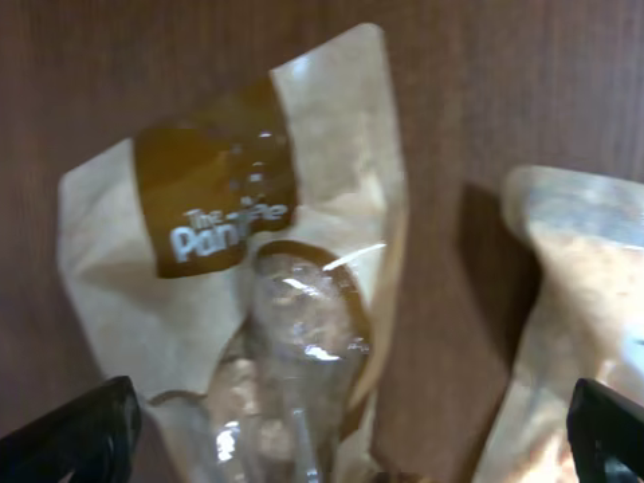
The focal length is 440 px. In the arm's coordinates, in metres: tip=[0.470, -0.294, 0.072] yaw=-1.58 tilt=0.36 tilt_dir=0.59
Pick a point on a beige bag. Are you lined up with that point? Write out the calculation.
Beige bag: pixel (238, 205)
Spot straight below the gripper: (384, 328)
Offset right in the image: about -0.063 m
Offset up in the image: about 0.037 m
Image right, in the arm's axes = (cos(yaw), sin(yaw)) = (cos(-1.58), sin(-1.58)) = (-0.009, -1.000)
Image up, in the arm's axes = (-sin(yaw), cos(yaw)) = (1.000, -0.009)
Move = offset right * image right + offset up * image up = -0.063 * (-0.009, -1.000) + 0.037 * (1.000, -0.009) = (0.038, 0.063) m
Goal = tip + move = (0.470, -0.294) + (0.038, 0.063) = (0.508, -0.231) m
Distance to move = sqrt(0.038^2 + 0.063^2) = 0.074 m
Lined up (within 0.02 m)? 0.074 >= 0.02, so no
